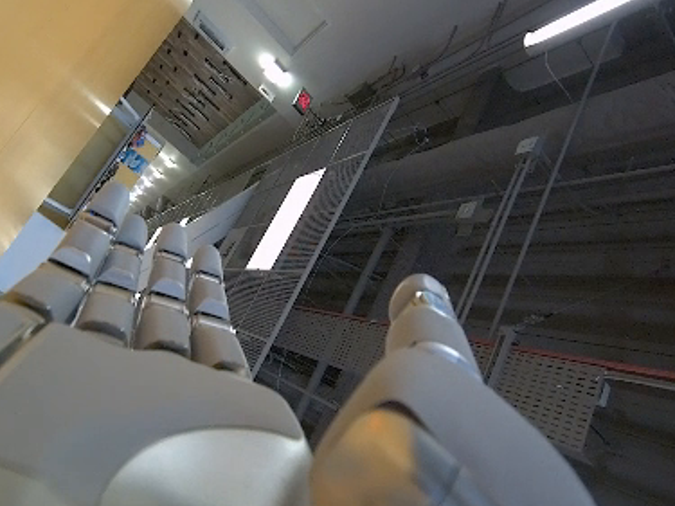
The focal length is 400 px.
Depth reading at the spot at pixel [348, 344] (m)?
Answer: Approximately 2.72m.
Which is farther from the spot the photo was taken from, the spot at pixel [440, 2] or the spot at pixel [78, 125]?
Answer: Farther: the spot at pixel [440, 2]
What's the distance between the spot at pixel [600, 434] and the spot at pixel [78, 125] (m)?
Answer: Close to 2.99m.
